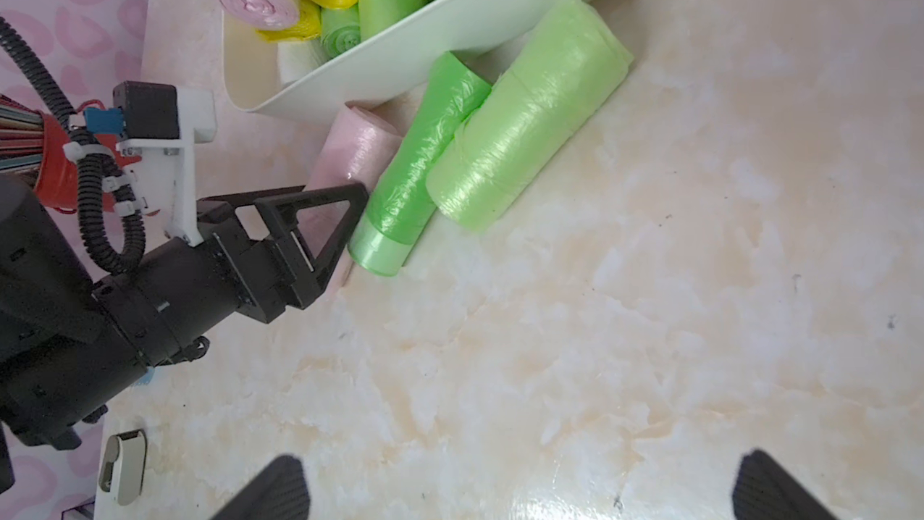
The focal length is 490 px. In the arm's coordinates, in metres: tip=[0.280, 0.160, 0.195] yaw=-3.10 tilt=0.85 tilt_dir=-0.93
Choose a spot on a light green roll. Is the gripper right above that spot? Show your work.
Light green roll: pixel (521, 130)
Where the gripper would land: (708, 379)
Gap right in the image ≈ -0.081 m
Gap up in the image ≈ 0.123 m
Image right, in the arm's axes = (cos(yaw), sin(yaw)) = (cos(-3.10), sin(-3.10)) = (-0.999, -0.042)
Image up, in the arm's axes = (-sin(yaw), cos(yaw)) = (0.042, -0.999)
Move = gap right × image right + gap up × image up = -0.081 × (-0.999, -0.042) + 0.123 × (0.042, -0.999) = (0.086, -0.119) m
Goal = tip + move = (0.280, 0.160) + (0.086, -0.119) = (0.366, 0.041) m
Distance to move = √(0.086² + (-0.119)²) = 0.147 m
Lined up (within 0.02 m)? 0.147 ≥ 0.02, so no
